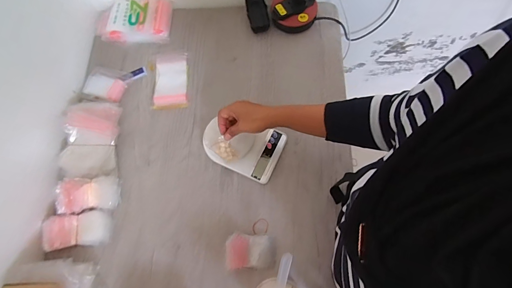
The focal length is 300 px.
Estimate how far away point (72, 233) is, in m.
0.635
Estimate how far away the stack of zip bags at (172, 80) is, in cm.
77.1
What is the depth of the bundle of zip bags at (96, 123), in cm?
71.5
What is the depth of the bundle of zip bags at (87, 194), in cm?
66.9
